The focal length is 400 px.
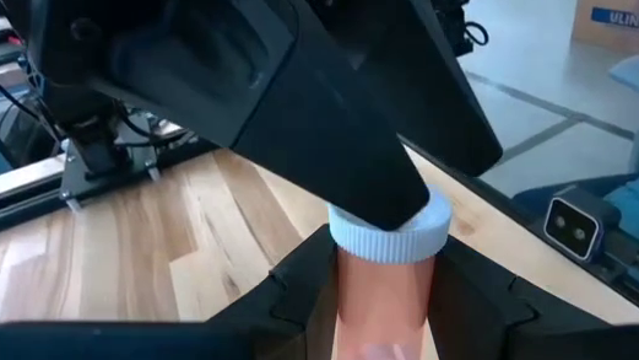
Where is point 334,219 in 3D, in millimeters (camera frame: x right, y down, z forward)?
(3, 9, 89)

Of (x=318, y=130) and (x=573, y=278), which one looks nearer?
(x=318, y=130)

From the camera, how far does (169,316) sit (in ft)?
1.234

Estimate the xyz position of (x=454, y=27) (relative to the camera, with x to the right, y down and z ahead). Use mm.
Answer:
(247, -279, 705)

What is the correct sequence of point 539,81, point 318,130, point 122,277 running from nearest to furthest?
1. point 318,130
2. point 122,277
3. point 539,81

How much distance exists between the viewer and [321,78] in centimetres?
7.4

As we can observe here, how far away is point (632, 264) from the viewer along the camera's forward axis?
0.945 ft

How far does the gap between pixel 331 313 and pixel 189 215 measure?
442mm

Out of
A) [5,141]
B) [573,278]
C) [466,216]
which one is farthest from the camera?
[5,141]

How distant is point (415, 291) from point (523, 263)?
29.9cm

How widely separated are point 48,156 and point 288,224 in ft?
6.632

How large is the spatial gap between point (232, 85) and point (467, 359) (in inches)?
2.72

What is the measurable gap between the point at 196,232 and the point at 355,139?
42.3 centimetres

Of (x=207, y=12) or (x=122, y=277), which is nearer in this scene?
(x=207, y=12)

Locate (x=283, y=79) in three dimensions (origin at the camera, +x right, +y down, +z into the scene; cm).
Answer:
(-0.7, -1.9, 7.5)

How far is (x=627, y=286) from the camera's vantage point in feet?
0.977

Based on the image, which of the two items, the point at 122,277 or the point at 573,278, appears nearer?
the point at 573,278

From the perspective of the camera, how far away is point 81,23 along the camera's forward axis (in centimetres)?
7.9

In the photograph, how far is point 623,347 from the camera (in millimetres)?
37

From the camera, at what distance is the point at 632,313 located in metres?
0.281

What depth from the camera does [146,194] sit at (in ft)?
1.830

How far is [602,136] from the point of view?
1.916 metres

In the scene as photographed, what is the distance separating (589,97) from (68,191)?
2612mm
